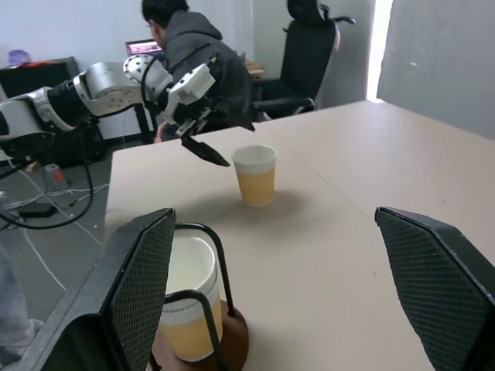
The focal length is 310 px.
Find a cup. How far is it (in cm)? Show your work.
Pixel: (260, 189)
Endpoints: (254, 145), (254, 205)
Span in the image = 205 − 145 = 60 px
Physical span ≈ 9.9 cm
Depth = focal length × physical span / span in the image = 310 × 9.9 / 60 = 51.1 cm
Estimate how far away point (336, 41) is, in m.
1.128
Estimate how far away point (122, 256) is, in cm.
6.8
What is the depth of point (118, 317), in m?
0.061
